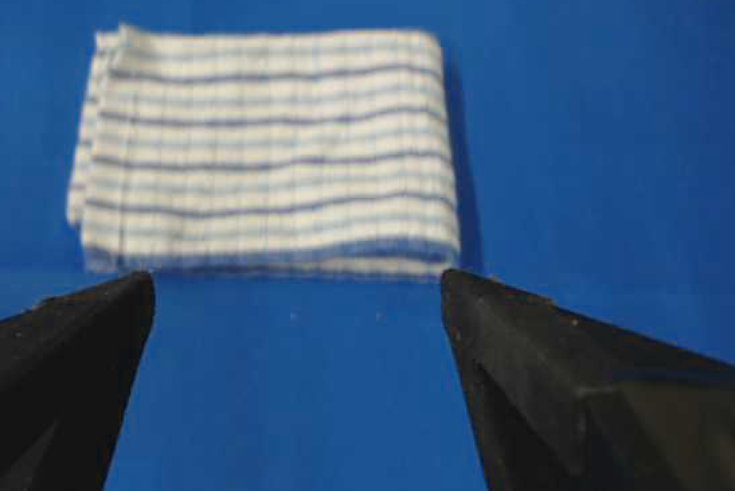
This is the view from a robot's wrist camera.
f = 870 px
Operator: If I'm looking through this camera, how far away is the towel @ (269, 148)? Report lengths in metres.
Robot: Estimated at 0.41 m.
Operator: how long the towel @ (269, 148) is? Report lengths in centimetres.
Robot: That's around 19 cm.
